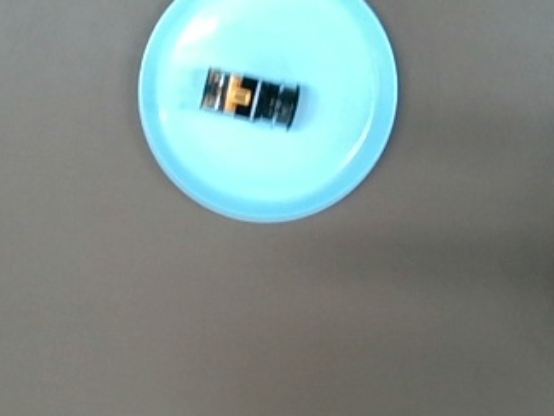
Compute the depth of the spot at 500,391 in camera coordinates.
548 millimetres.

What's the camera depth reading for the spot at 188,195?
491 millimetres.

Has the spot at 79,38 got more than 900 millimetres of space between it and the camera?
No.

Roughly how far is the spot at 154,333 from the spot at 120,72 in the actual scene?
209 millimetres.

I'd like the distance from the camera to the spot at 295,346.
537 millimetres.

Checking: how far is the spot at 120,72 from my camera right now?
487 millimetres.

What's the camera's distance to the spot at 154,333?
533 millimetres.

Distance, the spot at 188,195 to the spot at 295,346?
154 millimetres.

